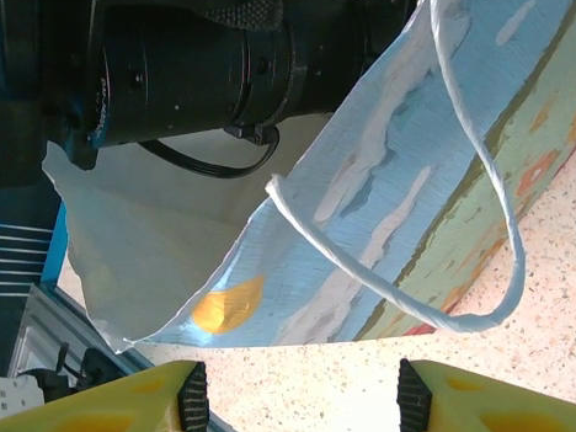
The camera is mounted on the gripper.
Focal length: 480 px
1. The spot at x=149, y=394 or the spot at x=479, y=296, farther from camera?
The farther one is the spot at x=479, y=296.
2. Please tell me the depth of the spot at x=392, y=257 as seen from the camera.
The spot at x=392, y=257 sits about 215 mm away.
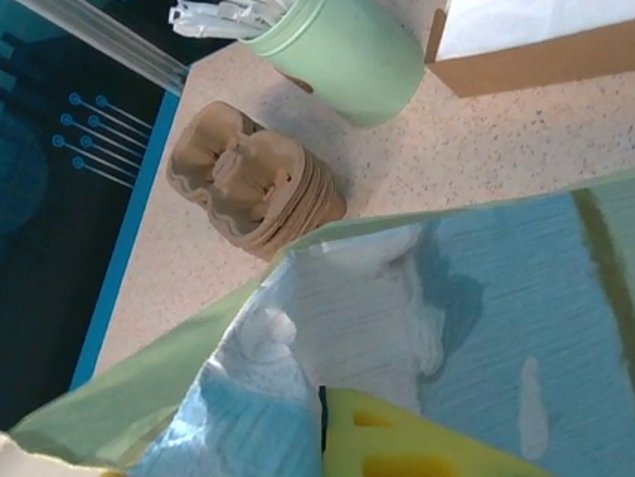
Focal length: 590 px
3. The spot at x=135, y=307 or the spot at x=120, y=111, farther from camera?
The farther one is the spot at x=120, y=111.
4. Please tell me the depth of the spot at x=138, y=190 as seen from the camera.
The spot at x=138, y=190 sits about 938 mm away.
